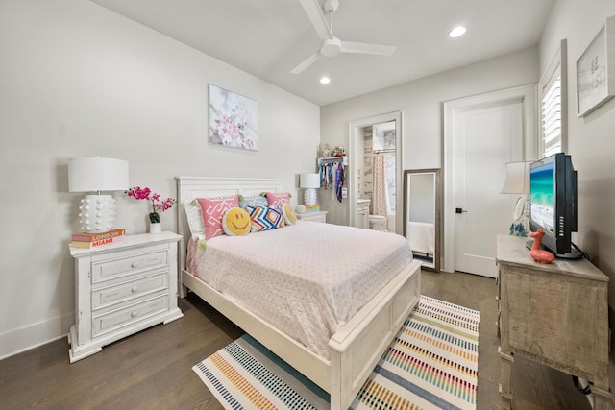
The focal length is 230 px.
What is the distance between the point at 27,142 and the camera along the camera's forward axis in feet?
5.88

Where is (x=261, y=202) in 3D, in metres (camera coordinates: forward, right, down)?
(3.08, -0.60, -0.04)

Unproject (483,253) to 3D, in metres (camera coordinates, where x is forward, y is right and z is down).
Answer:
(3.11, 2.34, 0.64)

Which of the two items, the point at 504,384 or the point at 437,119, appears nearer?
the point at 504,384

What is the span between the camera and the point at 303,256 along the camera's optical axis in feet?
5.53

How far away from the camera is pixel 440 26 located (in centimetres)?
234

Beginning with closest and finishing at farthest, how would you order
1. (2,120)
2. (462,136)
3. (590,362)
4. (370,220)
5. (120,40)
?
(590,362), (2,120), (120,40), (462,136), (370,220)

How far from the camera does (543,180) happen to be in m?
1.50

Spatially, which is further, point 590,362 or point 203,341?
point 203,341

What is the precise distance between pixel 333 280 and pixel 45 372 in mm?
2046

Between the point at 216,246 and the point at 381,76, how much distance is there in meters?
3.17

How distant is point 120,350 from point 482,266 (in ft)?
13.1

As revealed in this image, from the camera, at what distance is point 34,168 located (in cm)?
182

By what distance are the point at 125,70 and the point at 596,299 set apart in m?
3.70

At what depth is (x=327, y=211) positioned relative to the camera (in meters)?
4.43

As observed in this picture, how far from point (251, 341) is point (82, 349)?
1.20 m

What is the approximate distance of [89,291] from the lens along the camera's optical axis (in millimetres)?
1745

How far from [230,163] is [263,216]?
3.17ft

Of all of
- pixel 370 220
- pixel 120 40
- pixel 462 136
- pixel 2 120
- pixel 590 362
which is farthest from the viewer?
pixel 370 220

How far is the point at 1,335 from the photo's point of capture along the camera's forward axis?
1.71 m

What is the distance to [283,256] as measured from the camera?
1.70 meters

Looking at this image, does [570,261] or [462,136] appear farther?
[462,136]

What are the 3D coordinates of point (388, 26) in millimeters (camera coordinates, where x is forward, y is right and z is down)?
(2344, 813, -1788)
